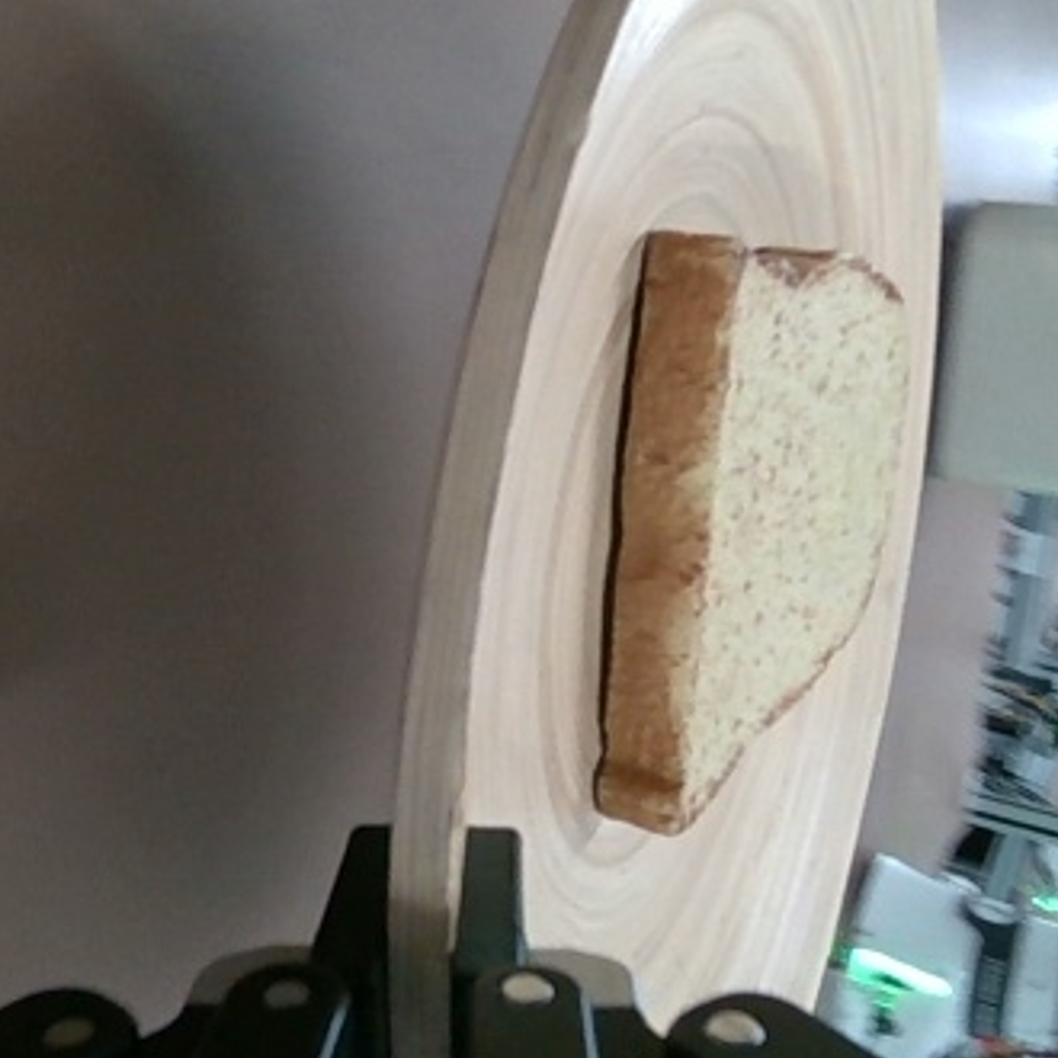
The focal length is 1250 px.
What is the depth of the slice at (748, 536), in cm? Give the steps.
Real span ≈ 10.9 cm
Edge pixels: (717, 790), (784, 253)
Apparent span = √((784 - 717)² + (790 - 253)²) = 541 px
Depth = focal length · real span / apparent span = 1250 · 10.9 / 541 = 25.2 cm
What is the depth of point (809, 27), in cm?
26.0
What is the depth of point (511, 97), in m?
0.430
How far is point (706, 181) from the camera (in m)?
0.249
